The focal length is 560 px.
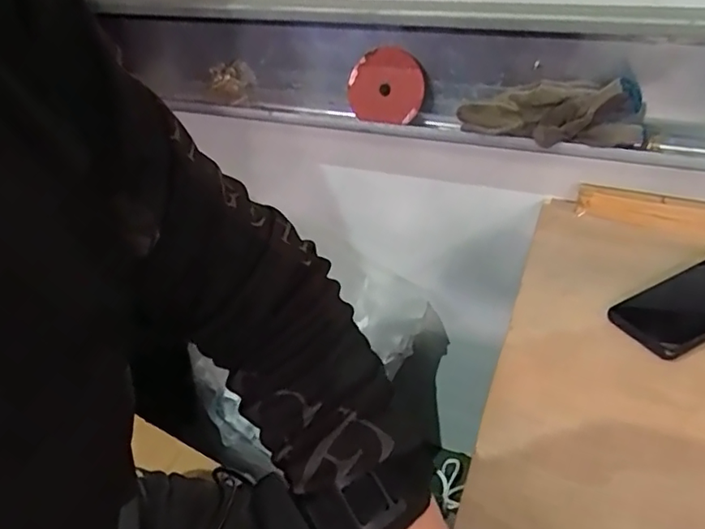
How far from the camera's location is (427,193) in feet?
2.65

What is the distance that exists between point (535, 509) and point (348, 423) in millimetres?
177

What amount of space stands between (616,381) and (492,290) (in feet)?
1.24

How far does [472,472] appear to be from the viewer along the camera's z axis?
421mm

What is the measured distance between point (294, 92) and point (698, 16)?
502mm

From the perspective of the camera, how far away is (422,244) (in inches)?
34.12

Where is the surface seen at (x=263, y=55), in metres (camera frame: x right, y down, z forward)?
(-0.131, -0.306, 0.815)

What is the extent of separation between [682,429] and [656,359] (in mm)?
77

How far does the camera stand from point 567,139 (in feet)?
2.12

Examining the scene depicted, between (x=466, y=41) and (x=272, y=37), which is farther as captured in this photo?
(x=272, y=37)

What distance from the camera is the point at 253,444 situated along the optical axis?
0.88 m

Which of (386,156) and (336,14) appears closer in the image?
(336,14)

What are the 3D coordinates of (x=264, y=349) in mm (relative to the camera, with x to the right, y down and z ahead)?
(-49, 47, 310)

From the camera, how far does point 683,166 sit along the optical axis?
24.56 inches

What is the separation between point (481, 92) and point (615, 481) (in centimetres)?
48.3

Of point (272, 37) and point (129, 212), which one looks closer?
point (129, 212)

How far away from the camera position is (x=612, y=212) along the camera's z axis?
0.67 metres

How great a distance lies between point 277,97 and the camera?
2.737ft

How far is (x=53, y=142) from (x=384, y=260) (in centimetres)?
71.2

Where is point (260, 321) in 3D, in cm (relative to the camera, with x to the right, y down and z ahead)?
(-5.2, 3.2, 31.1)

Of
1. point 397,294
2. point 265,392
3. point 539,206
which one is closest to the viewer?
point 265,392

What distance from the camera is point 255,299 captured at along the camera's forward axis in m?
0.31

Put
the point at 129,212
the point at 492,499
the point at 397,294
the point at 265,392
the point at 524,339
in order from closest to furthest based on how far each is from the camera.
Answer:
the point at 129,212
the point at 265,392
the point at 492,499
the point at 524,339
the point at 397,294
